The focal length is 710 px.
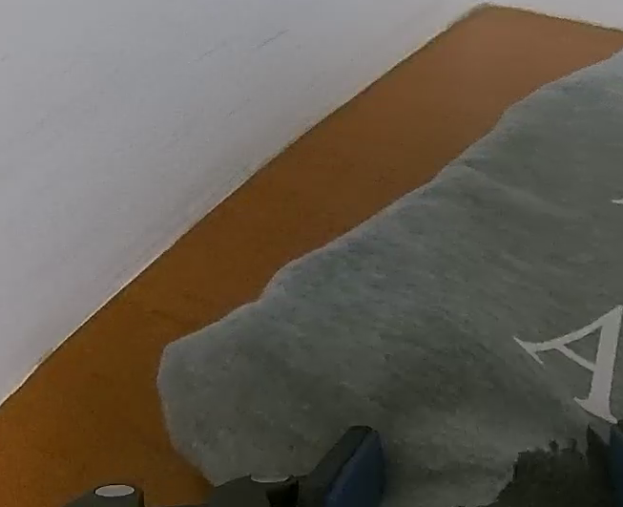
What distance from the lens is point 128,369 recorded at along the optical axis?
0.832ft

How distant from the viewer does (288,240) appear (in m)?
0.30

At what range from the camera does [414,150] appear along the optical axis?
1.166 feet

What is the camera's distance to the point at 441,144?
35.9cm

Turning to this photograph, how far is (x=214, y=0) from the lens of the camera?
30.3cm

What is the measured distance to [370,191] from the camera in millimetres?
330
